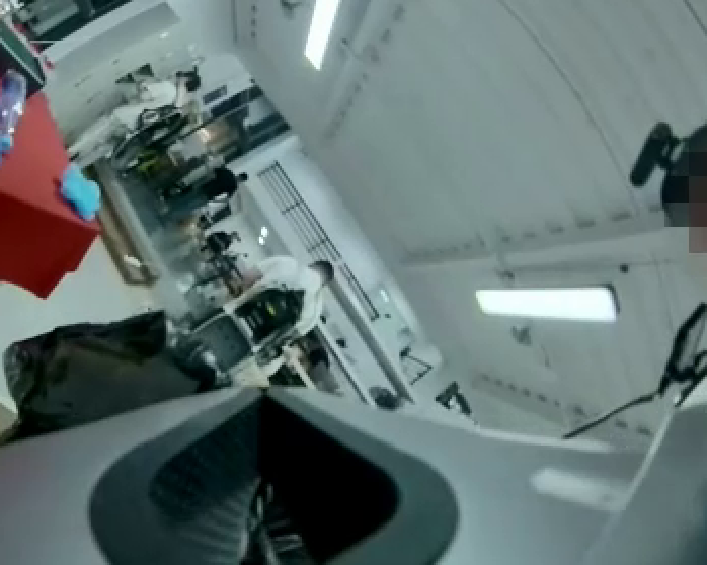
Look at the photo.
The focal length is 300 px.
### camera to the spot at pixel <525, 156> distance pls
6.4 feet

### How far is the spot at pixel <525, 156> to the spot at pixel <475, 77>?
2.0 feet

### Which is nearer to us in this shot, the spot at pixel <430, 304> or the spot at pixel <27, 175>?
the spot at pixel <27, 175>

### 14 feet — is the spot at pixel <394, 158> closer than that to the camera? True or false?
true

